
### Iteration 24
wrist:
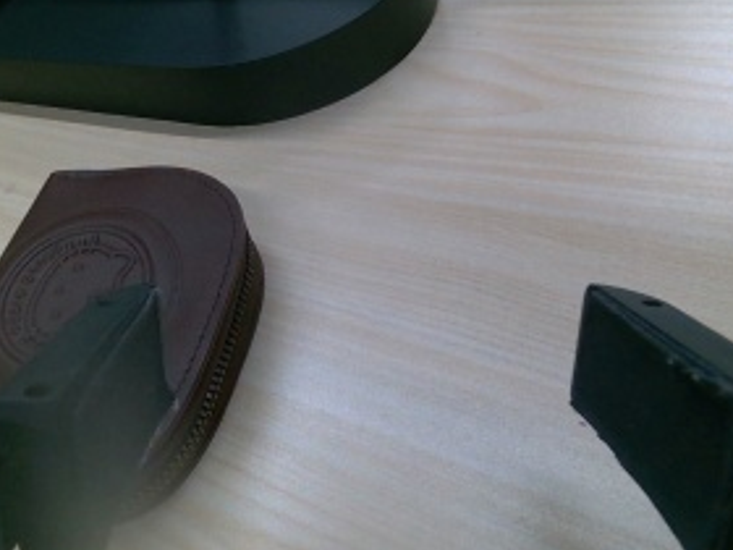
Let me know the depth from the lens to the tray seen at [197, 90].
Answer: 0.220 m.
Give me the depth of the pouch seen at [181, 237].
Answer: 0.167 m.
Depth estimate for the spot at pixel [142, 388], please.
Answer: 0.088 m.

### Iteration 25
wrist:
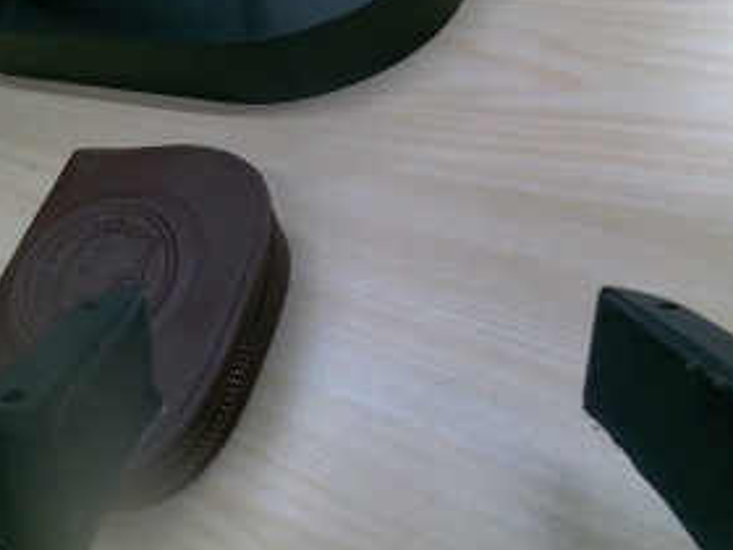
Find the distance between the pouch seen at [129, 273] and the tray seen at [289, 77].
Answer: 0.102 m.
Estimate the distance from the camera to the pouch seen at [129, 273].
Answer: 0.157 m.
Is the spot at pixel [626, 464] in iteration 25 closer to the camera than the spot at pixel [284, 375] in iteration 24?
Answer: Yes.

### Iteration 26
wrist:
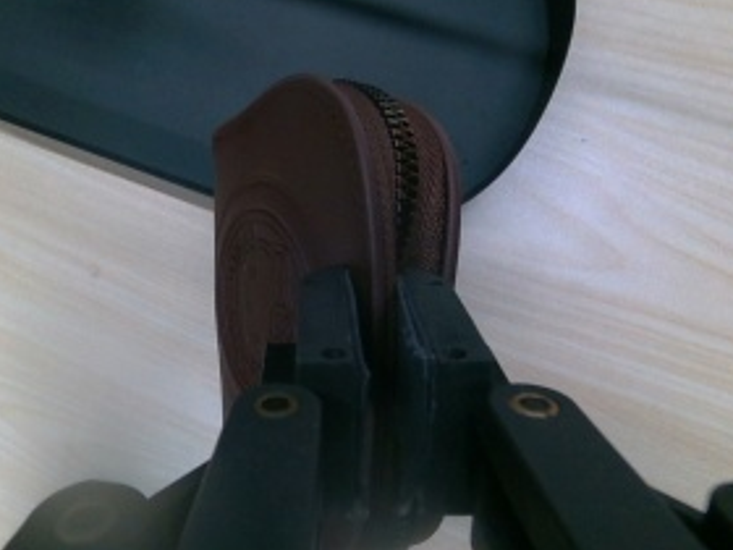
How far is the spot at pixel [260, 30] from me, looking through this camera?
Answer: 0.232 m.

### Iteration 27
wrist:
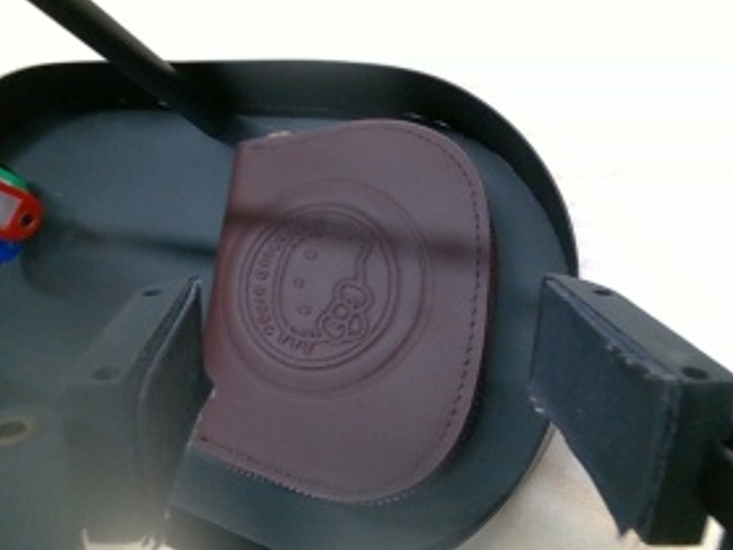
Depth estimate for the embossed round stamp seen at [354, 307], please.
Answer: 0.158 m.
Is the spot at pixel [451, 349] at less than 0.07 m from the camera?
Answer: No.
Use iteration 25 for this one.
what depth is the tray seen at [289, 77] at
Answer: 0.215 m.
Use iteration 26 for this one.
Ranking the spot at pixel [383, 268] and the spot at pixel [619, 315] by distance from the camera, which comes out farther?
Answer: The spot at pixel [619, 315].
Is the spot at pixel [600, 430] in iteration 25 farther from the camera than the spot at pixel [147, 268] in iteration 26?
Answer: No.
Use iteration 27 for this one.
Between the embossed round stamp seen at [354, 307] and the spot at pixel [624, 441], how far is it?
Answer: 0.089 m.
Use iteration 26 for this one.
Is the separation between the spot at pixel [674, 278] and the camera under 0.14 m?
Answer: No.
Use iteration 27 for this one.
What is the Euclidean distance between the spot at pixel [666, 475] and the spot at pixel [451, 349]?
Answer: 0.079 m.
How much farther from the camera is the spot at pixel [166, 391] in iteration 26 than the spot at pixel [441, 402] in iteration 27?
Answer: 0.098 m.
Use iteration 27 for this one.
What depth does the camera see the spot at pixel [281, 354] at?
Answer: 0.162 m.
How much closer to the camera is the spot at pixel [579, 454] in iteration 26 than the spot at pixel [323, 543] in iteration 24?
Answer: 0.075 m.
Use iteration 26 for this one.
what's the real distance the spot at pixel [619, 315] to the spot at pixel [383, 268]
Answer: 0.166 m.
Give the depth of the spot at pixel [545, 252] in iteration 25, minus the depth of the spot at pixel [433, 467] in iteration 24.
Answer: 0.023 m.
